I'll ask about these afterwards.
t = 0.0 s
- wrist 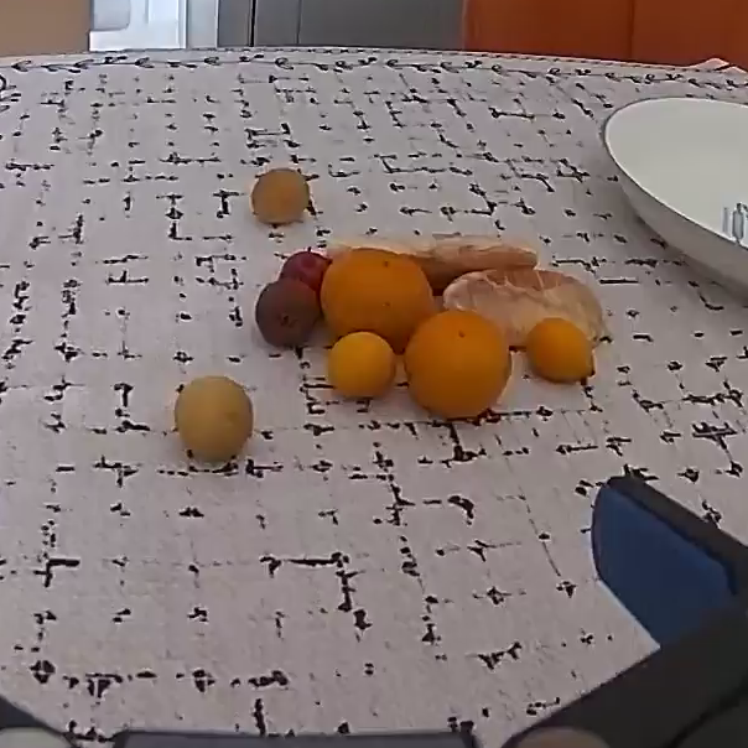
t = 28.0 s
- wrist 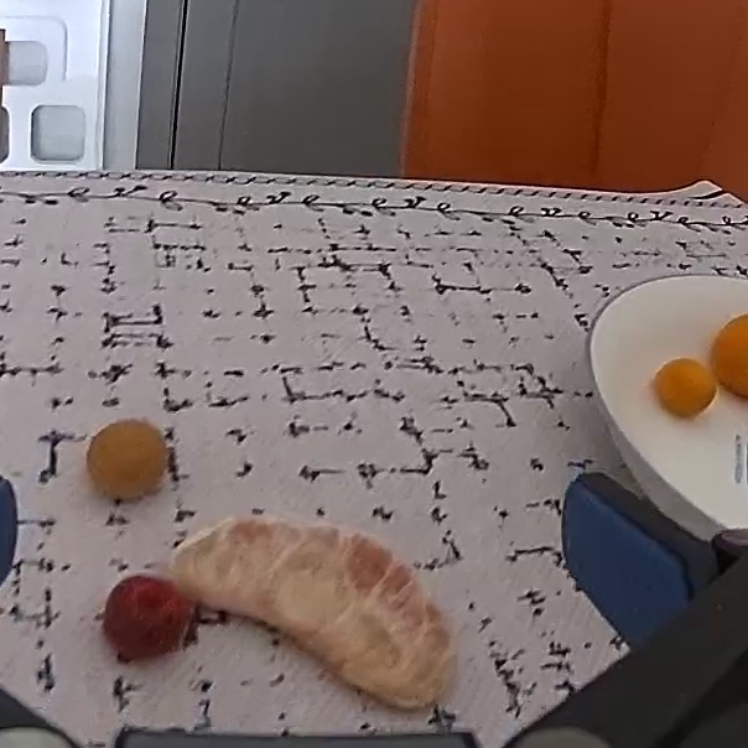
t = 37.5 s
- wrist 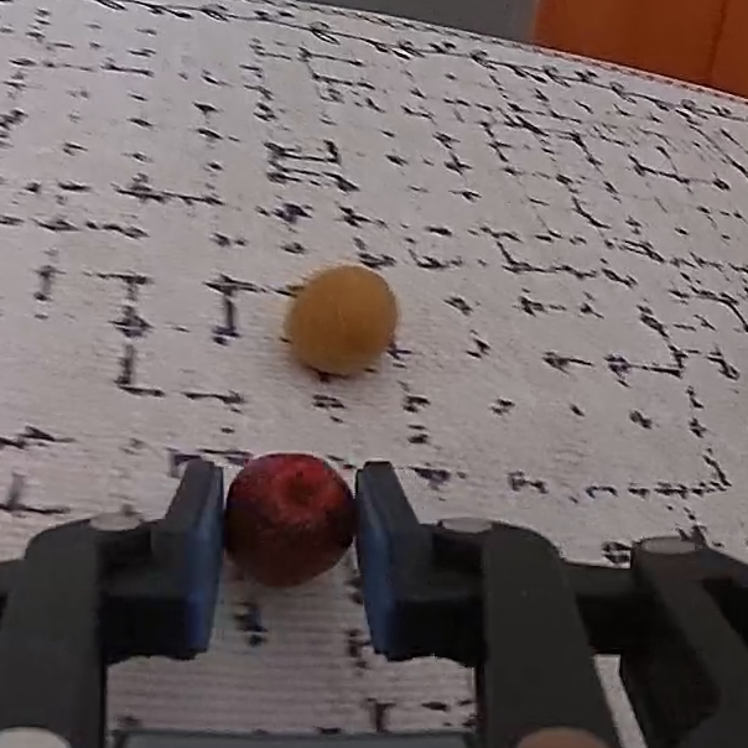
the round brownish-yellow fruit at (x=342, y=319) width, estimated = 1 inch.
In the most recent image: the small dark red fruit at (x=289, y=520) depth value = 5 inches.
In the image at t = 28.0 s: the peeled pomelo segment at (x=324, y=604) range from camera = 10 inches.
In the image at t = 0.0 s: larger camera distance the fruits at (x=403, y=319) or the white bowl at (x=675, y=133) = The white bowl.
